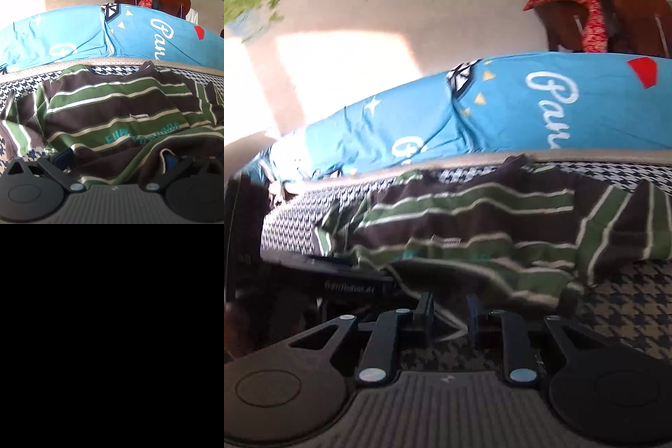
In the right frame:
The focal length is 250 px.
Is it the T-shirt @ (479, 234) or the houndstooth bed cover @ (652, 327) that's closer to the camera? Answer in a sentence.
Between the T-shirt @ (479, 234) and the houndstooth bed cover @ (652, 327), the one more in the foreground is the houndstooth bed cover.
which one is more distant the surface at (444, 233) or the surface at (379, 62)
Answer in a sentence.
Between the surface at (444, 233) and the surface at (379, 62), the greater distance from the camera belongs to the surface at (379, 62).
The surface at (496, 79) is further than the surface at (664, 294) by how much? A rough figure will do. Answer in a sentence.
Taking the surface at (664, 294) as the reference, the surface at (496, 79) is farther away by 218 mm.
